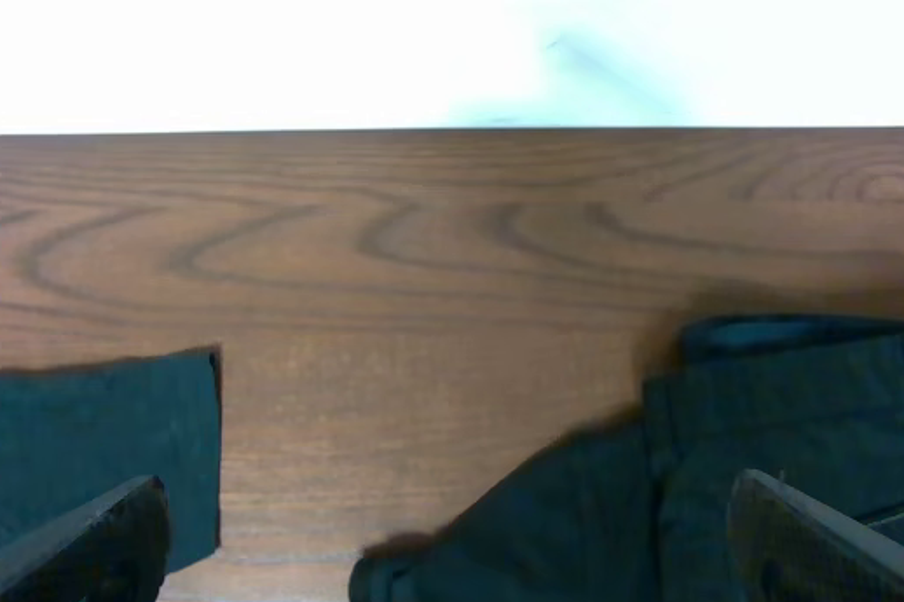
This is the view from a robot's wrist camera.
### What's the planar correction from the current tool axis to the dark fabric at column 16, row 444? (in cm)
It's 27.8 cm left and 15.8 cm down.

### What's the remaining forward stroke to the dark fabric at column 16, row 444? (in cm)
Approximately 22.1 cm.

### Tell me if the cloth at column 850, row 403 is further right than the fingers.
yes

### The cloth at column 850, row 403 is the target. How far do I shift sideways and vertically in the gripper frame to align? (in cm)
It's 22.6 cm right and 10.6 cm down in the gripper's frame.

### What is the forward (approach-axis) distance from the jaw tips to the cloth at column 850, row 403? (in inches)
7.6 in forward.

